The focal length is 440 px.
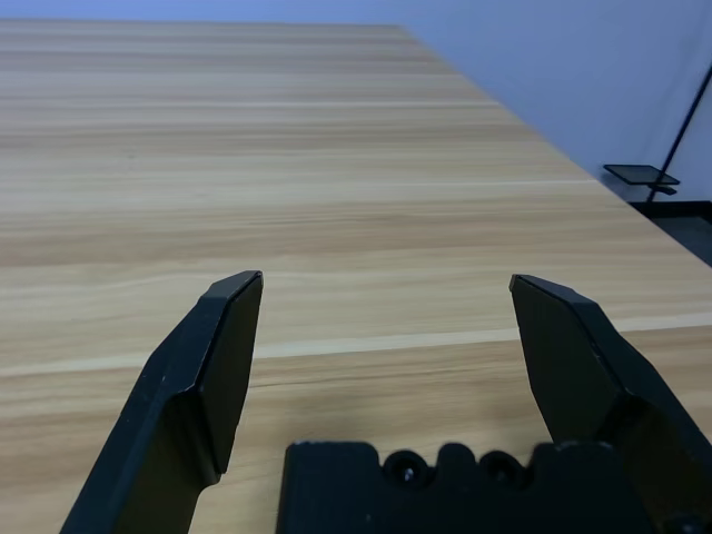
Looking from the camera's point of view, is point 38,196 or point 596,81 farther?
point 596,81

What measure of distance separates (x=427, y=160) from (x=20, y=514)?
1.131 feet

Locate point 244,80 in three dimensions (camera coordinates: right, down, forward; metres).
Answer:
(-0.148, -0.260, 0.616)

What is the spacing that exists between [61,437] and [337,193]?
23.2 centimetres

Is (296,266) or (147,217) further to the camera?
(147,217)

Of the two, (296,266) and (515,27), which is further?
(515,27)

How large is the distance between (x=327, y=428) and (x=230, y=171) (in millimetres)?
267

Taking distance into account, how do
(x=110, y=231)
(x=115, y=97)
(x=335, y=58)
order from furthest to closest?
(x=335, y=58) > (x=115, y=97) > (x=110, y=231)

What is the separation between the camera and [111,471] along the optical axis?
0.209 ft

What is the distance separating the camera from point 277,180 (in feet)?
1.17

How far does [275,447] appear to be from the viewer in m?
0.16

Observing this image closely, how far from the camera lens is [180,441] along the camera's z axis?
78 mm

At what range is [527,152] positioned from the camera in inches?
15.66

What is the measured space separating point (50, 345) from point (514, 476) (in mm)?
220

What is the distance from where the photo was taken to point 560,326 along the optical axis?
0.10m

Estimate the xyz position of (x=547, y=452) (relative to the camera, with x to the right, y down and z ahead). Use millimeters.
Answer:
(29, 27, 63)

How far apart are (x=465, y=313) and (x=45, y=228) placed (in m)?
0.28

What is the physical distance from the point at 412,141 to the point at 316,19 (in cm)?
57.2

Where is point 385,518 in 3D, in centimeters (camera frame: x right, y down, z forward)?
(0.5, 3.2, 5.5)

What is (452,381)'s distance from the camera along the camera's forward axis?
18.2 centimetres

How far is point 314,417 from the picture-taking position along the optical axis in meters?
0.17

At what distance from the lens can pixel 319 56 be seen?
2.134 feet

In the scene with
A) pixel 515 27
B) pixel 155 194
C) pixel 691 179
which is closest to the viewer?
pixel 155 194
